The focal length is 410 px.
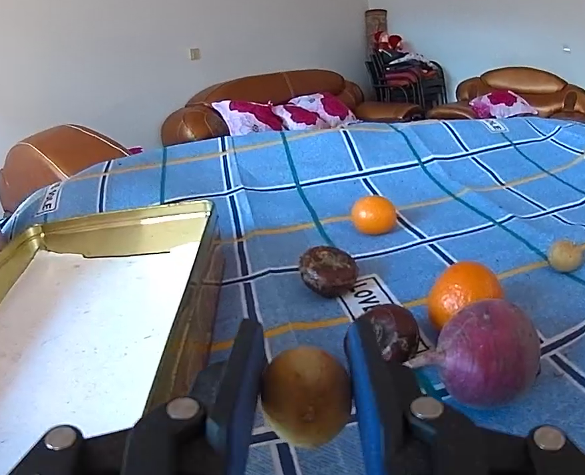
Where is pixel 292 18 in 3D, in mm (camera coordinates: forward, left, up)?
(3370, 11, 2019)

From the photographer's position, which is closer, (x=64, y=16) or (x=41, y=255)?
(x=41, y=255)

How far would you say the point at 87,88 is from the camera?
2224 millimetres

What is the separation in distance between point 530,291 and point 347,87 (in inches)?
144.47

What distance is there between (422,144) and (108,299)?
404mm

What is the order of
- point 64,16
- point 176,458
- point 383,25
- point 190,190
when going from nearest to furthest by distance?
point 176,458
point 190,190
point 64,16
point 383,25

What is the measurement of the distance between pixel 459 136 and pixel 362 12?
4371 millimetres

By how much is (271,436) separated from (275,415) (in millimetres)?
84

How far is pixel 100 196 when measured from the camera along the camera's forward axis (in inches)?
17.52

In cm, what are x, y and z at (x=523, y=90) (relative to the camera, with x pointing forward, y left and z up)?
(312.5, -211.4, 134.8)

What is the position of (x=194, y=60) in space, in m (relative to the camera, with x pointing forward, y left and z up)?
(2.762, 0.734, 1.311)

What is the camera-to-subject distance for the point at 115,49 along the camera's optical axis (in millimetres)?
2294

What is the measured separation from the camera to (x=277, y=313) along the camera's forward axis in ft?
0.869

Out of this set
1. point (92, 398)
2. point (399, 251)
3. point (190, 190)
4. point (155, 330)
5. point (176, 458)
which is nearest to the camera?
point (176, 458)

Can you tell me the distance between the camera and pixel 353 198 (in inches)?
17.09

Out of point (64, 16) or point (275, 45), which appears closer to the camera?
point (64, 16)

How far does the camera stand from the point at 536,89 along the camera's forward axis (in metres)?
3.053

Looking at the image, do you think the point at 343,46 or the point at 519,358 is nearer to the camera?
the point at 519,358

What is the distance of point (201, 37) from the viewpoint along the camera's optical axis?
275.1 cm

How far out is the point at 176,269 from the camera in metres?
0.327

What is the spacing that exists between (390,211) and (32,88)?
2450mm

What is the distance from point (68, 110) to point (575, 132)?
2556mm

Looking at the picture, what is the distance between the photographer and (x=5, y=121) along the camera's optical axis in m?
1.878
